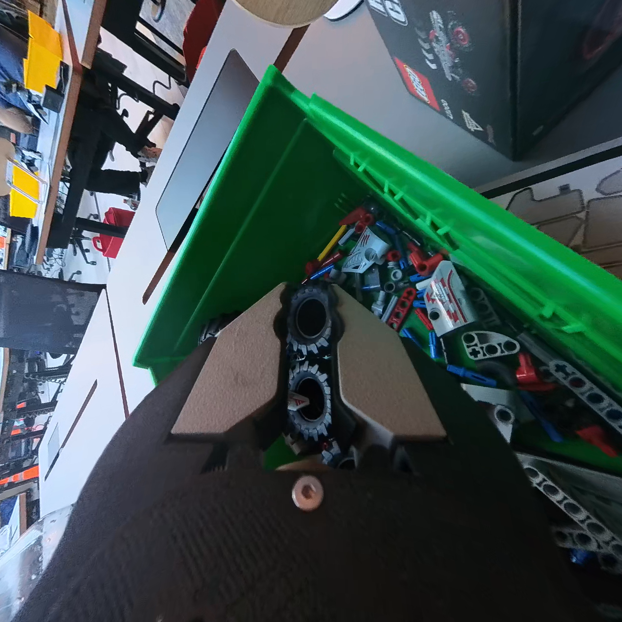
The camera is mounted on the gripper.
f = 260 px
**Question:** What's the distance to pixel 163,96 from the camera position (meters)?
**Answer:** 2.20 metres

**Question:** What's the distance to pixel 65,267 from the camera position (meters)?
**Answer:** 4.37 metres

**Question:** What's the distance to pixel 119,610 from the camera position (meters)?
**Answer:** 0.04 metres

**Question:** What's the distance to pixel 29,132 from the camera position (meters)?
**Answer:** 1.50 metres

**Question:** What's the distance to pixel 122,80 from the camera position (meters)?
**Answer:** 1.33 metres

